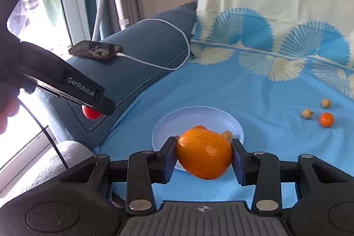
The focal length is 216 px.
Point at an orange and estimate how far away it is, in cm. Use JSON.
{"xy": [204, 153], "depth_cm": 11.6}
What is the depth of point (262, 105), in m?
0.563
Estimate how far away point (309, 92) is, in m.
0.593
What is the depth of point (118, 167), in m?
0.088
